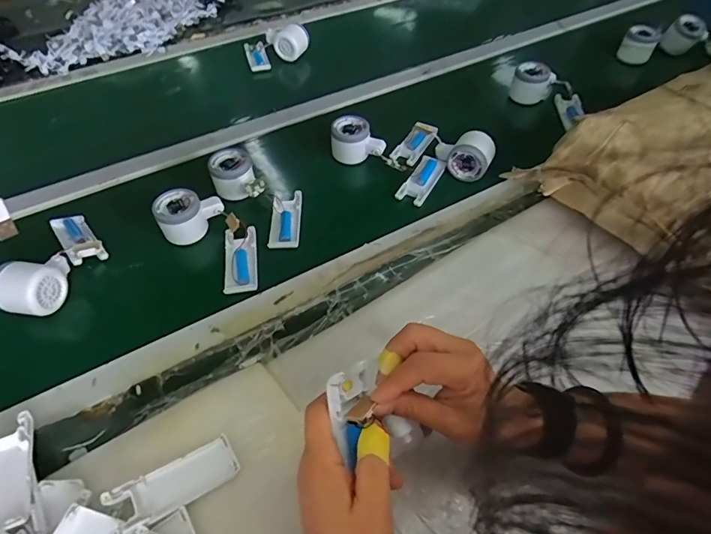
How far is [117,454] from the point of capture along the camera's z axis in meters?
0.40

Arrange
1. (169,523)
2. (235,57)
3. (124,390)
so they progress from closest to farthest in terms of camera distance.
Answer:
1. (169,523)
2. (124,390)
3. (235,57)

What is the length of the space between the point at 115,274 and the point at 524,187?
57.4cm

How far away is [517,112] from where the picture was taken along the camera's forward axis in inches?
31.03

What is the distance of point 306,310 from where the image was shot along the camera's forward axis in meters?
0.51

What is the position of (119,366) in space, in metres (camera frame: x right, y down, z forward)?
(-0.254, 0.107, 0.464)

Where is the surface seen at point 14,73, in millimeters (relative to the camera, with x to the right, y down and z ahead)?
(-675, -382, 855)

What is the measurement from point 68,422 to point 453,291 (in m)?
0.42

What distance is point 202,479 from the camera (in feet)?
1.23

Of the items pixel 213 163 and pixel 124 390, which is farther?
pixel 213 163

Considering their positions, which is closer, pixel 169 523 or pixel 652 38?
pixel 169 523

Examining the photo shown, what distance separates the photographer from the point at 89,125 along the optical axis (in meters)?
0.75

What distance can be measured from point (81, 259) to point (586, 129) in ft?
2.06

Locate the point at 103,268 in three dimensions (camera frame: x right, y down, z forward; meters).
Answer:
(-0.333, 0.002, 0.572)

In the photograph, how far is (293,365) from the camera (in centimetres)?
45.6

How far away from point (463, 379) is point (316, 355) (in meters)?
0.20

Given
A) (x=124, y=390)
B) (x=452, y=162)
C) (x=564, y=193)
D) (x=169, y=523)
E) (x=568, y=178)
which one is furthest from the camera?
(x=452, y=162)

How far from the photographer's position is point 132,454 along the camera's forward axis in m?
0.40

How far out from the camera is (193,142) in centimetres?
70.1

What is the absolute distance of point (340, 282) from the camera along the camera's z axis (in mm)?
528

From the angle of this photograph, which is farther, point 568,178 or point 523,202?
point 523,202

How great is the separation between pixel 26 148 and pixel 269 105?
438mm

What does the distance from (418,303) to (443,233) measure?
4.80 inches
